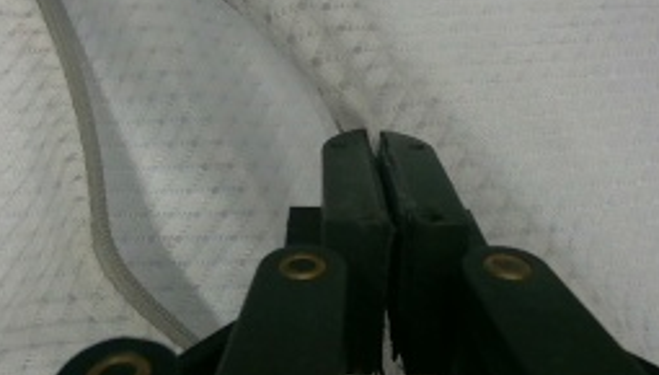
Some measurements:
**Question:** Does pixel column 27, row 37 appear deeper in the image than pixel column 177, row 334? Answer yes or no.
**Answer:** Yes.

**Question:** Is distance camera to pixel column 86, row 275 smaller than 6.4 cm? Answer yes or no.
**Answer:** No.

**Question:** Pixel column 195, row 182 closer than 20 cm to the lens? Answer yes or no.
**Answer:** Yes.

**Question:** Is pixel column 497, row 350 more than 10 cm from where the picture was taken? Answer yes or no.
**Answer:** No.

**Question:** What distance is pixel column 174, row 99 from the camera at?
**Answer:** 14.9 cm.

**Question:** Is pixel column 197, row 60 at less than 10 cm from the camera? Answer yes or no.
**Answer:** No.

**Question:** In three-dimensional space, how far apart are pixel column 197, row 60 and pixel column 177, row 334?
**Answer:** 7.2 cm.

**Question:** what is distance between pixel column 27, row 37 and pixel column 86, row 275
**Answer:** 6.9 cm.

